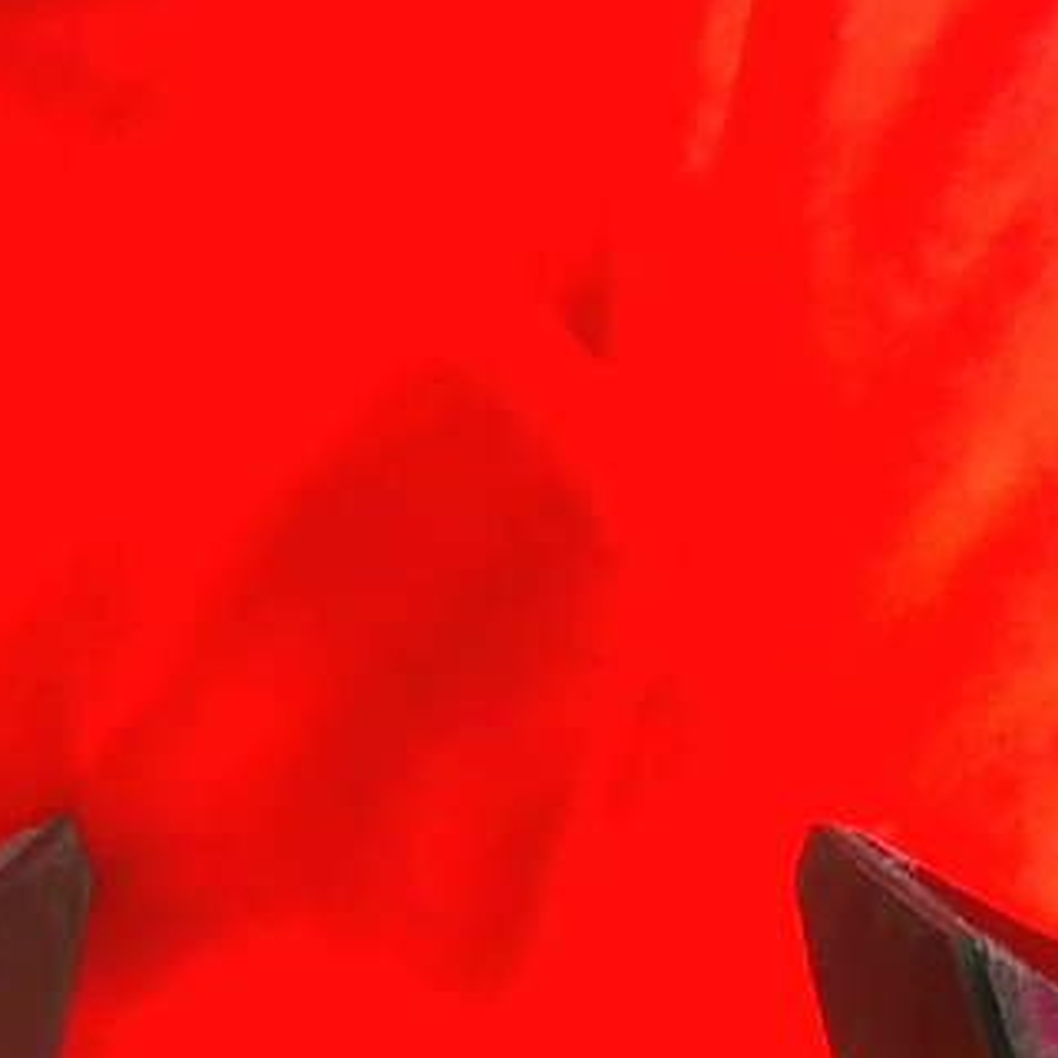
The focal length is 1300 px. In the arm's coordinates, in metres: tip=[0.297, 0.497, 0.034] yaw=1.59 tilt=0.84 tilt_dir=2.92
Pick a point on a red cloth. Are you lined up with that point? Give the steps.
Red cloth: at (464, 408)
Where the gripper would land if lowered vertically: (416, 842)
Offset right in the picture ≈ 0.007 m
Offset up in the picture ≈ 0.053 m
Picture right, in the arm's axes = (cos(yaw), sin(yaw)) = (cos(1.59), sin(1.59)) = (-0.019, 1.000)
Picture up, in the arm's axes = (-sin(yaw), cos(yaw)) = (-1.000, -0.019)
Move = offset right × picture right + offset up × picture up = 0.007 × (-0.019, 1.000) + 0.053 × (-1.000, -0.019) = (-0.053, 0.006) m
Goal = tip + move = (0.297, 0.497) + (-0.053, 0.006) = (0.244, 0.503) m
Length of the move = √((-0.053)² + 0.006²) = 0.053 m
Lined up (within 0.02 m)? 0.053 ≥ 0.02, so no
